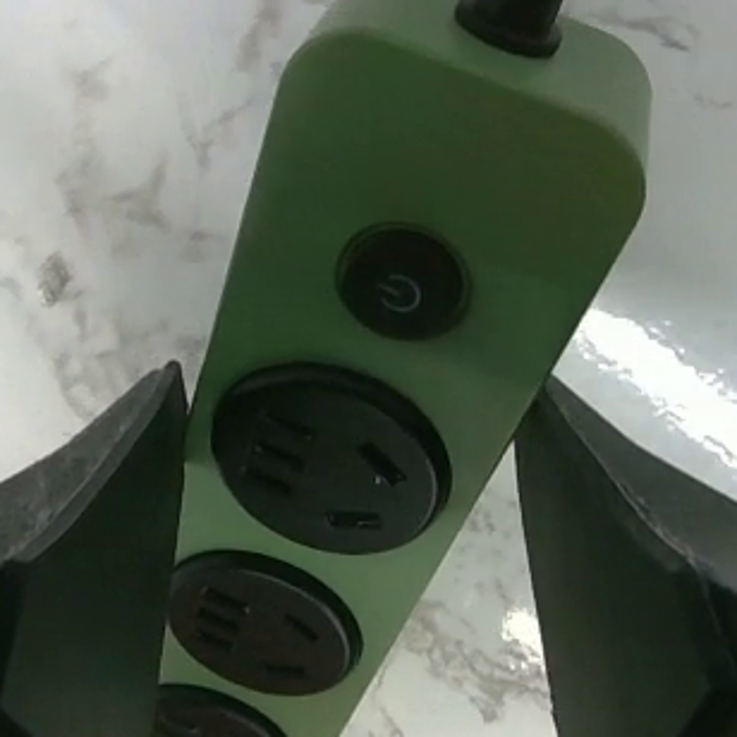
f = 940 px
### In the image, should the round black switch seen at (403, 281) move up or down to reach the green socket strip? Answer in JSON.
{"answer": "up"}

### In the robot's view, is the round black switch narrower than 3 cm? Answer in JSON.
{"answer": true}

